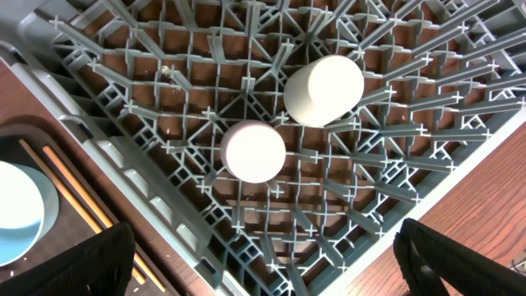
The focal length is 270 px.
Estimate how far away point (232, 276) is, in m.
0.273
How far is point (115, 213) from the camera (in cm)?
34.8
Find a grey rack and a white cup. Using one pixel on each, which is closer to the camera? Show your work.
Grey rack: pixel (461, 62), depth ≈ 36.7 cm
White cup: pixel (324, 86), depth ≈ 25.8 cm
Comparison: 25.8 < 36.7
Answer: white cup
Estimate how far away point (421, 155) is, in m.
0.370
